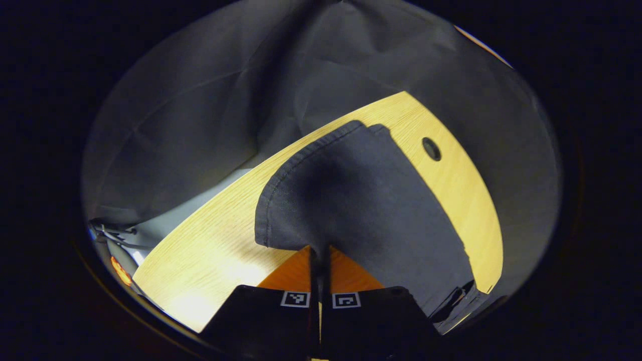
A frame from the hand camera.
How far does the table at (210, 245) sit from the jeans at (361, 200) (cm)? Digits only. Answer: 14.8
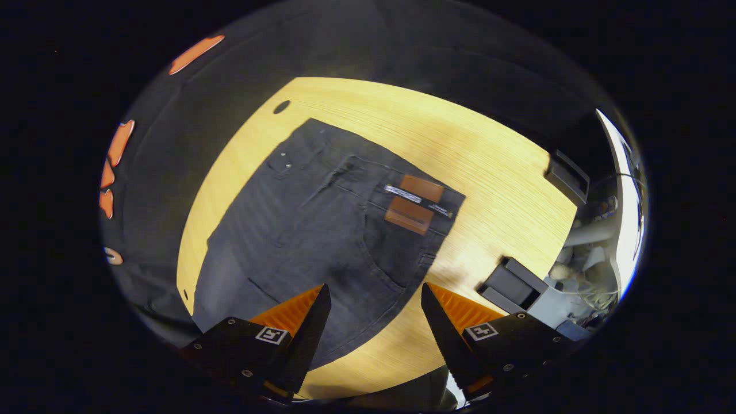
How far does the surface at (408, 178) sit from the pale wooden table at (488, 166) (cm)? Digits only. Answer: 11.0
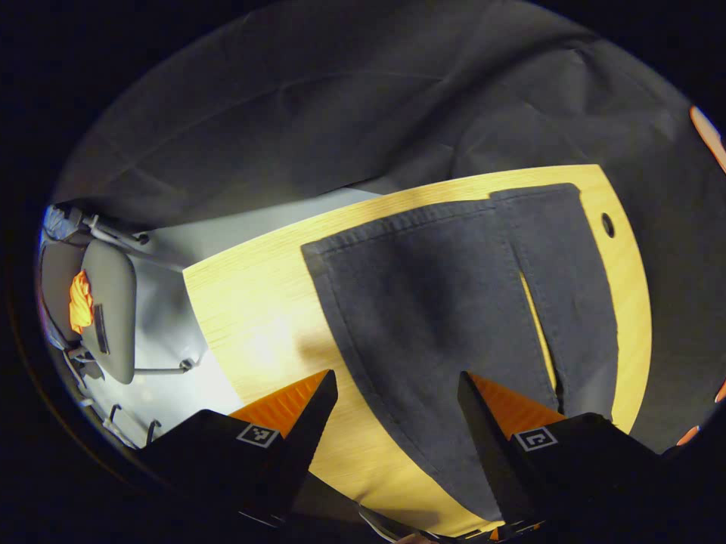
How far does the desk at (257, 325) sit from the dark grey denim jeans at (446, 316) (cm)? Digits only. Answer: 18.5
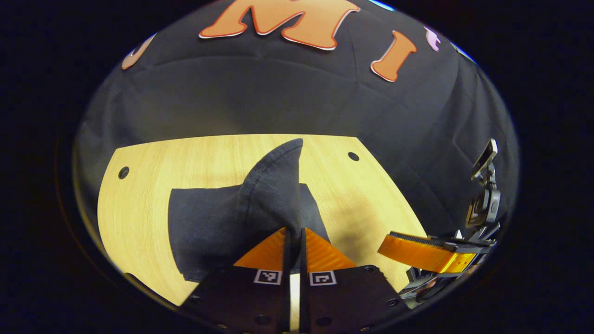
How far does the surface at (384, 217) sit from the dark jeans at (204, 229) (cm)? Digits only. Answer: 44.7
